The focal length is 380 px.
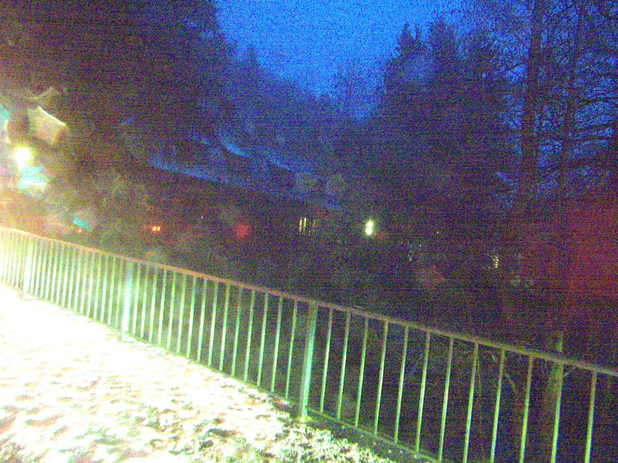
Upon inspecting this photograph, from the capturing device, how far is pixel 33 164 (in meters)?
12.9

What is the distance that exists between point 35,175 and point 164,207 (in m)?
4.33

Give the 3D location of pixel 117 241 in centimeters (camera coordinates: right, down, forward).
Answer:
(-602, 30, 1172)

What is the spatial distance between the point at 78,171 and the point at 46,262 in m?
6.72

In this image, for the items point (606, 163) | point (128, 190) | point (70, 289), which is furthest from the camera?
point (128, 190)

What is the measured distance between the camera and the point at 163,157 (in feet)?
56.6

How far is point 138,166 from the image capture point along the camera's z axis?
33.7 ft

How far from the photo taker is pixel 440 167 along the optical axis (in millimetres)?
6678

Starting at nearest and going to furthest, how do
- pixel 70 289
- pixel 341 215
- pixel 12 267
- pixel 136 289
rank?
1. pixel 12 267
2. pixel 70 289
3. pixel 136 289
4. pixel 341 215

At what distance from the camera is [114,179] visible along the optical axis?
934 centimetres

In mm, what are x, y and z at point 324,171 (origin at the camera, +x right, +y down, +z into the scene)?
(895, -3455, 23222)

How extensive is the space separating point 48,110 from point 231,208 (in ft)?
33.3

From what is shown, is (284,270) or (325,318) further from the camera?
(325,318)

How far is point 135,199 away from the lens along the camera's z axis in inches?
798

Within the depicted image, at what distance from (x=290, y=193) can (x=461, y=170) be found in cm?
887

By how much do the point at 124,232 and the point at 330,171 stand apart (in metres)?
11.9

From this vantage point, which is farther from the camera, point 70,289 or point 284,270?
point 284,270

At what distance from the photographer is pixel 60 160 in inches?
509

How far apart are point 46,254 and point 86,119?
8.52m

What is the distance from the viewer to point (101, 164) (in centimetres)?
919

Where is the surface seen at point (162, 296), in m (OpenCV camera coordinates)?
(-4.86, 2.08, 12.34)

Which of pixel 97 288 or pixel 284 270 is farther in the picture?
pixel 284 270

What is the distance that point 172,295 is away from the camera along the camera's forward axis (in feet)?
42.3
